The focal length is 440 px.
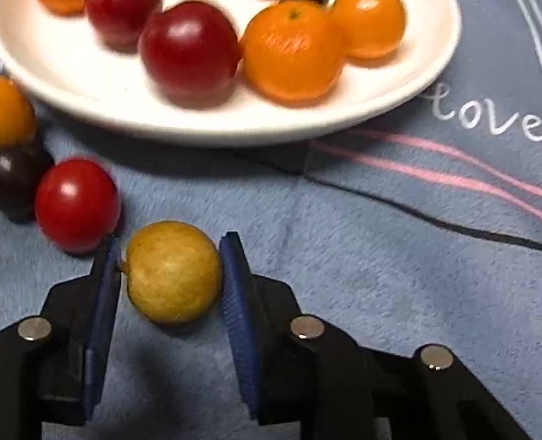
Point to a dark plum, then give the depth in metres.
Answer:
[14, 179], 0.130 metres

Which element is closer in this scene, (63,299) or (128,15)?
(63,299)

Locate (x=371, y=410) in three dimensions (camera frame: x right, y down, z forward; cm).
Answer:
(1.8, 3.2, 6.6)

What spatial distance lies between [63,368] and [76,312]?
1.6 cm

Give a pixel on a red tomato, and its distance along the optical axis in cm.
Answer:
[78,203], 12.8 cm

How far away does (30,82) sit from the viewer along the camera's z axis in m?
0.138

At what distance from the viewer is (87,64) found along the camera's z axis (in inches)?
7.24

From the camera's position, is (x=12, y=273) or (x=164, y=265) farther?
(x=12, y=273)

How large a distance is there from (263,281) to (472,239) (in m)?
0.097

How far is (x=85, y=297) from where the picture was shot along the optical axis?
8.8 centimetres

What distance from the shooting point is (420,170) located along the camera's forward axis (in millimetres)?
173

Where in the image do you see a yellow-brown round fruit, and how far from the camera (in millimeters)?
[173,272], 106 millimeters

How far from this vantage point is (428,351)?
0.263 ft

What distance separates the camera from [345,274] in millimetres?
150

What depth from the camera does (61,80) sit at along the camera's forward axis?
17.1 cm

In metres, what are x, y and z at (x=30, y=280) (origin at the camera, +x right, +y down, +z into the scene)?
(-0.083, 0.025, 0.137)

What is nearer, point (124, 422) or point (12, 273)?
point (124, 422)

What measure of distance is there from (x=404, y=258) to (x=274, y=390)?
92mm

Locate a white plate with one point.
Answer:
(63,78)

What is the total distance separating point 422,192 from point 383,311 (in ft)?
0.174

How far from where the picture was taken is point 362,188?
169 mm
